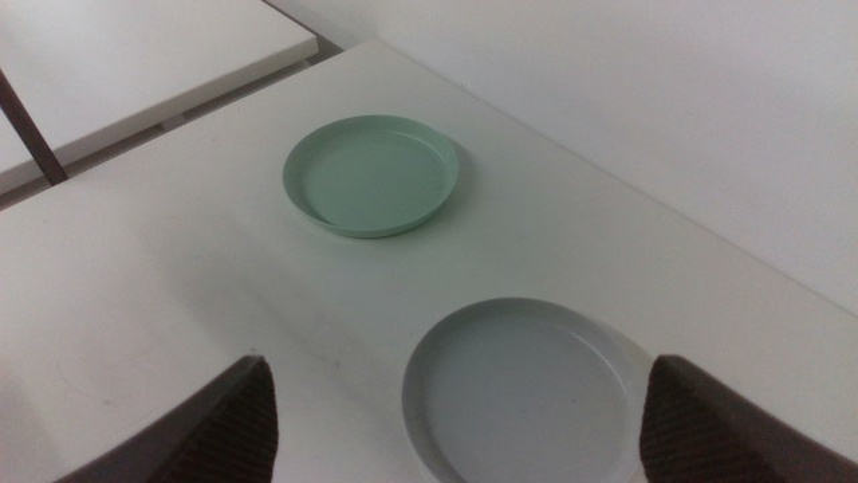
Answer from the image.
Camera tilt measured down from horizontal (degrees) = 47
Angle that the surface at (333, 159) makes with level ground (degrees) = 0
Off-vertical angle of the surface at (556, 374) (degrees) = 87
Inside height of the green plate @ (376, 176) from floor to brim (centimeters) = 1.5
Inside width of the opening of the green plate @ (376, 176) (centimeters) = 18.0
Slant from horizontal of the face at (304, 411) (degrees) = 0
